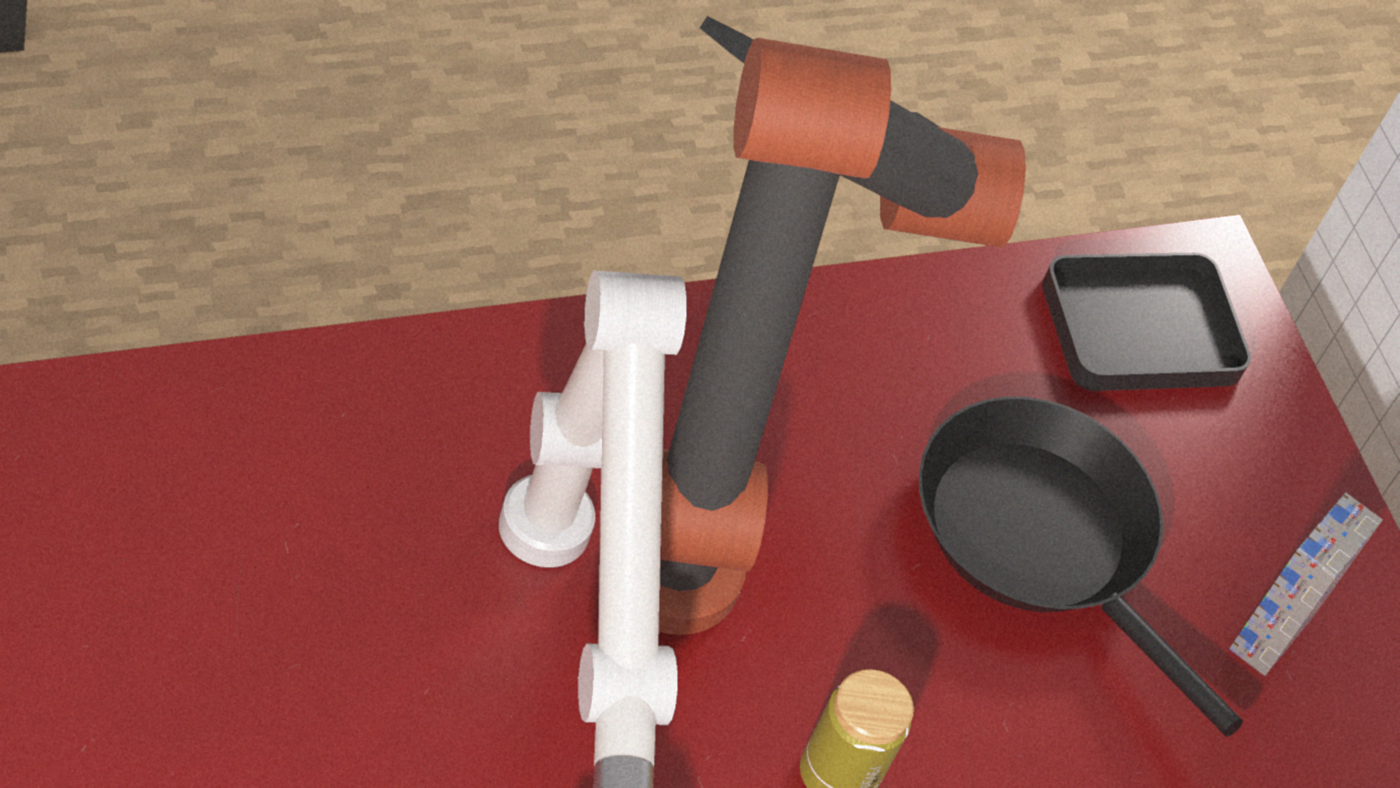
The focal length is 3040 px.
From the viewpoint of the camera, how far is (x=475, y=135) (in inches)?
162.59

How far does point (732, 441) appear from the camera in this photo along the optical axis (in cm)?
258.4

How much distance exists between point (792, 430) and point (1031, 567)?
26.1cm

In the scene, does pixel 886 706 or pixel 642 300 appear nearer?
pixel 642 300

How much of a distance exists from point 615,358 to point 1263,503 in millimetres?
842

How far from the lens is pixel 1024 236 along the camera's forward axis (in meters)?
4.243

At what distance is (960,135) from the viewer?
2659mm

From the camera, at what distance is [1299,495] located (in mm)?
2987

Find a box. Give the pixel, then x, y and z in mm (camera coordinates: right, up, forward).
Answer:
[1305, 583], at (546, -171, 2740)

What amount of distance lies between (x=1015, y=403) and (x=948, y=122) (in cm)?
147.4

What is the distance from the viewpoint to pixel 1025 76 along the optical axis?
4429 mm

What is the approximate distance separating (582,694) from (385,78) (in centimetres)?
182.3

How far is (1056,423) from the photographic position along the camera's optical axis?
9.624ft

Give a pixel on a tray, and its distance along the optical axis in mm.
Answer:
[1145,321], 3072 mm

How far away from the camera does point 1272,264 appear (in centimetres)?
431.6

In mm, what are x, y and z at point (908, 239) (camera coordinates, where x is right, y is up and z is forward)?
(288, 213, 4192)

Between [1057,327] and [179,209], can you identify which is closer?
[1057,327]

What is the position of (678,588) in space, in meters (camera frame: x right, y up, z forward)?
(-0.019, -0.174, 2.713)

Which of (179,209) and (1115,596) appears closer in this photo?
(1115,596)
